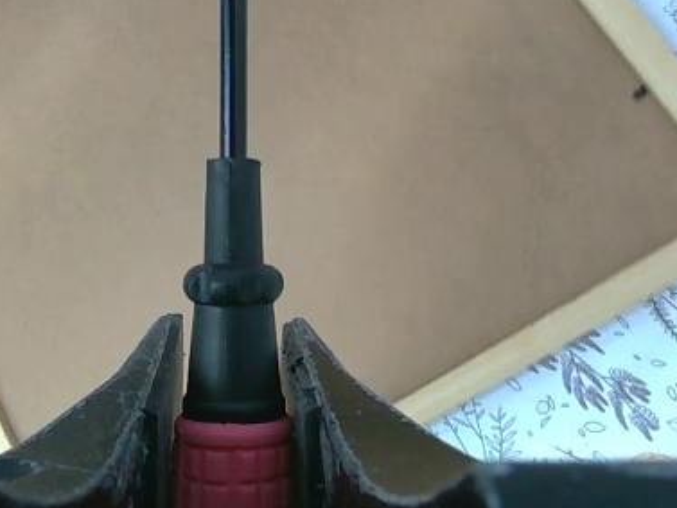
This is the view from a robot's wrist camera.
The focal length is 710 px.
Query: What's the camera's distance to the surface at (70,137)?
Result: 39.6 centimeters
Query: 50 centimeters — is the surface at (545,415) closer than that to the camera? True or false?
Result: True
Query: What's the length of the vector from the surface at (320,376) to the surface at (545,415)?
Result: 26.1 centimeters
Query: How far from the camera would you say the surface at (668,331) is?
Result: 33.6 centimeters
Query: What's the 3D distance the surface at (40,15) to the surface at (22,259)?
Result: 14.8 centimeters
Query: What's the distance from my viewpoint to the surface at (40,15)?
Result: 40.3 centimeters
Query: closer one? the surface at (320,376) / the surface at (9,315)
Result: The surface at (320,376)
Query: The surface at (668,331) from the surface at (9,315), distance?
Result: 35.1 centimeters
